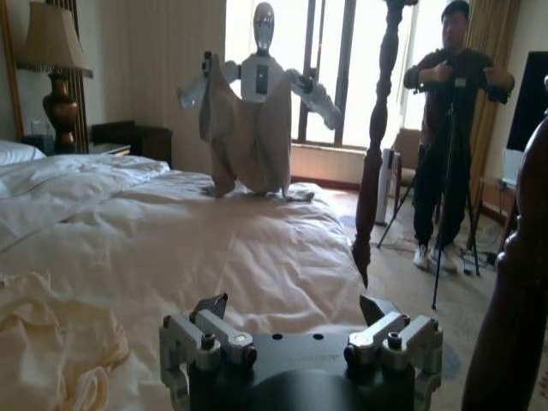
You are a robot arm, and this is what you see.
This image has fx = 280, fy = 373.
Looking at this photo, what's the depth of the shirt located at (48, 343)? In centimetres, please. 48.0 cm
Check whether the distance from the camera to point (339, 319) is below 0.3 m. nope
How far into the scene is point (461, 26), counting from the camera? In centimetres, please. 212.8 cm
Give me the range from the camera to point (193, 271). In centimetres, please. 78.6 cm
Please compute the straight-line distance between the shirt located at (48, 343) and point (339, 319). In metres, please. 0.566 m
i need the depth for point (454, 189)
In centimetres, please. 232.5 cm
